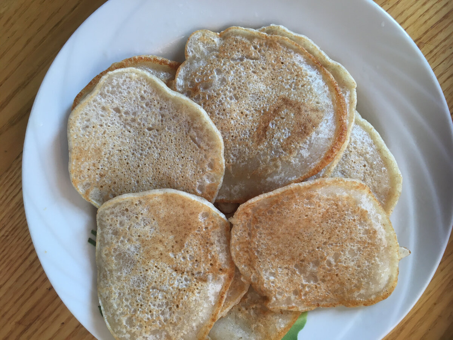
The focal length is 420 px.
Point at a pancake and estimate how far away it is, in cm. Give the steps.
Pixel: (264, 107)
Edges: (205, 30), (313, 174)
Span in the image = sqrt((313 - 205)**2 + (174 - 30)**2) = 180 px
Real span ~ 10.3 cm
Depth = focal length * real span / span in the image = 420 * 10.3 / 180 = 24.0 cm
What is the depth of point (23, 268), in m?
0.270
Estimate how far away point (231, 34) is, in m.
0.244
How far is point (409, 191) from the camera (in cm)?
24.9
